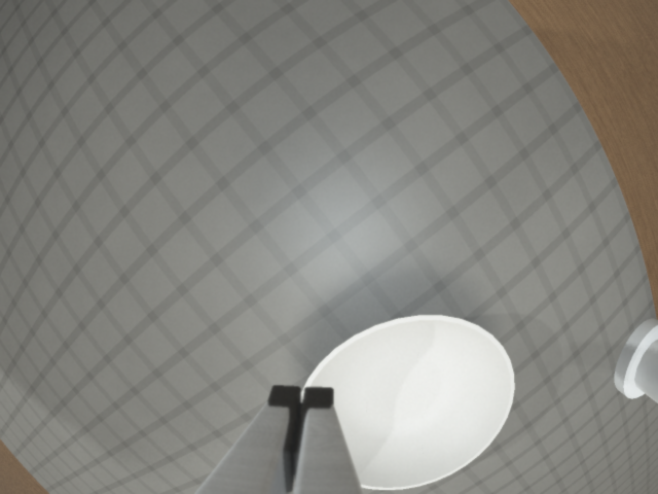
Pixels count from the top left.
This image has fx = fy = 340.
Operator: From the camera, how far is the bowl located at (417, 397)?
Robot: 238 millimeters.
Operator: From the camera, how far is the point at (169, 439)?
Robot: 253 millimeters.
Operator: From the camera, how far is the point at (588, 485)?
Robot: 279 millimeters.
